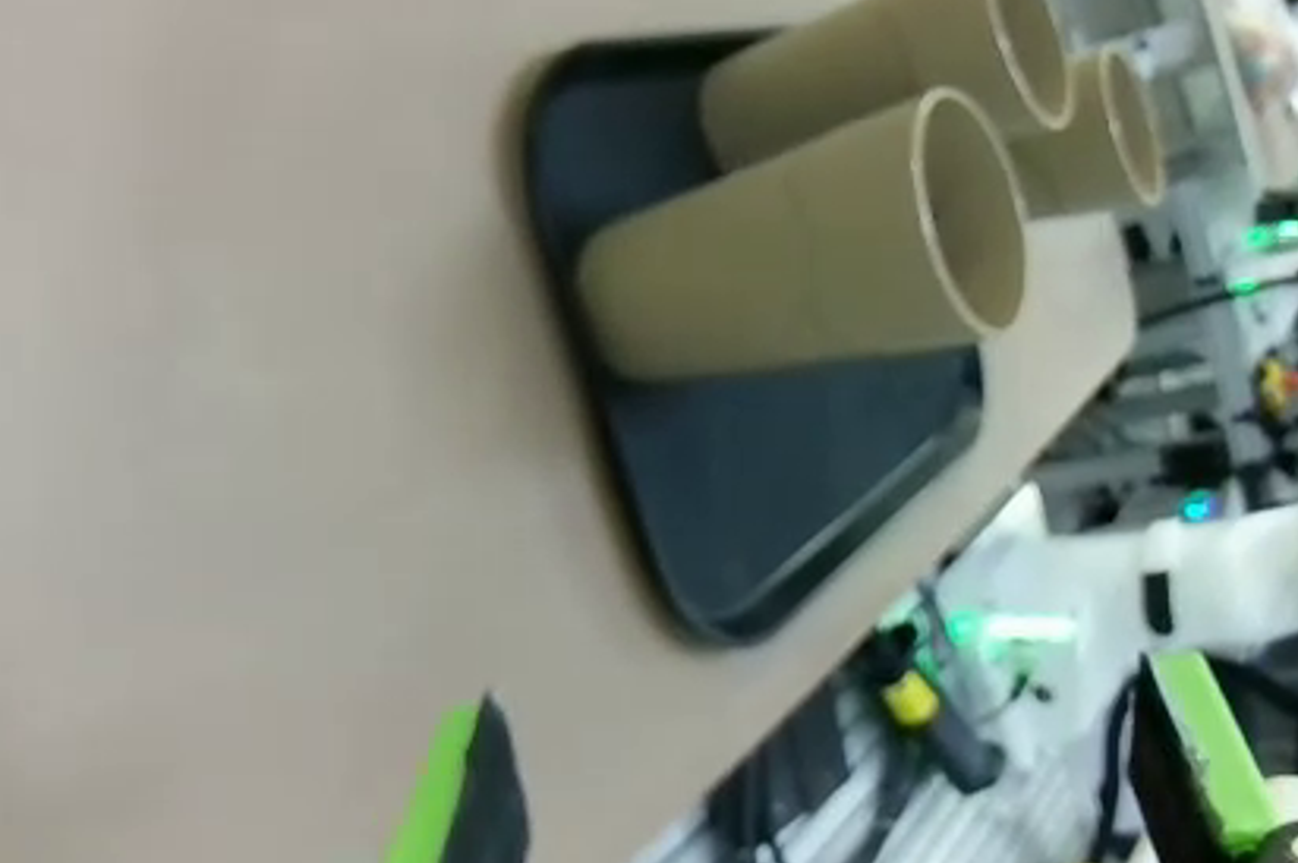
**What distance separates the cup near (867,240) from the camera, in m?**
0.358 m

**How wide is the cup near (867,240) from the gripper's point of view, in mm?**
72 mm

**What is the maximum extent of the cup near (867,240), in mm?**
166 mm

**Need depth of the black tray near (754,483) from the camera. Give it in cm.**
51.6 cm

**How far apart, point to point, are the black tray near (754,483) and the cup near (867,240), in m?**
0.192 m

